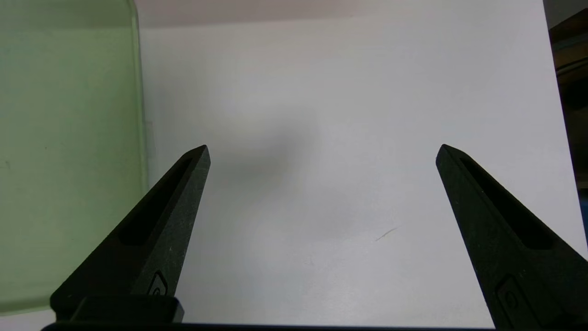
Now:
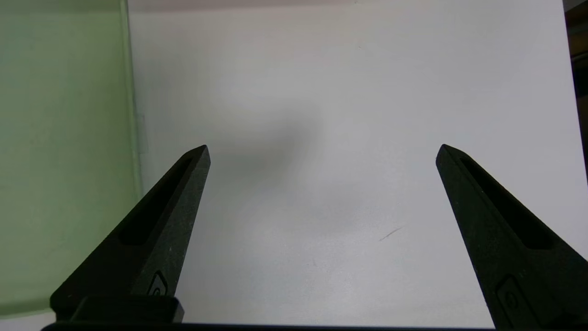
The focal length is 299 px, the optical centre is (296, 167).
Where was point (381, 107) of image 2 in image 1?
[376, 113]
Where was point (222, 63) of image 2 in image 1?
[224, 73]
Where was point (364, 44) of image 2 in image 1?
[358, 54]
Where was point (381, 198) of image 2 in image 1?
[376, 199]
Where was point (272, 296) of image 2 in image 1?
[271, 295]
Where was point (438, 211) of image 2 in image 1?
[433, 212]
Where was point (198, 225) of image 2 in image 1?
[201, 225]
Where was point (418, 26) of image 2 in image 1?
[409, 36]
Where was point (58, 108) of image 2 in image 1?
[72, 116]
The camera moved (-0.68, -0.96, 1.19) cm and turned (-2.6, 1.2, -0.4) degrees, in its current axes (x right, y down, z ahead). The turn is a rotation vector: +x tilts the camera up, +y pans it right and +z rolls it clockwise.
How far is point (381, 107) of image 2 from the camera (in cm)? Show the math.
Match in image 1: (376, 113)
Lens distortion: small
Corrected for the turn = (376, 113) rotated by (2.6, -1.2, 0.4) degrees = (370, 100)
Shift in x = 370 − 381 = -11 px
Pixels from centre = 370 − 296 = 74 px
Depth = (focal length × move right − pixels from centre × move ahead) / shift = (299 × (-0.68) − 74 × 1.19) / (-11) = (-203.32 − 88.06) / (-11) = -291.38 / (-11) = 26.5 cm
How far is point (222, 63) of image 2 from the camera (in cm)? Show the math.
Match in image 1: (224, 73)
Lens distortion: small
Corrected for the turn = (224, 73) rotated by (2.6, -1.2, 0.4) degrees = (217, 57)
Shift in y = 57 − 63 = -6 px, too small to triangulate
Depth ≈ 25.1 cm
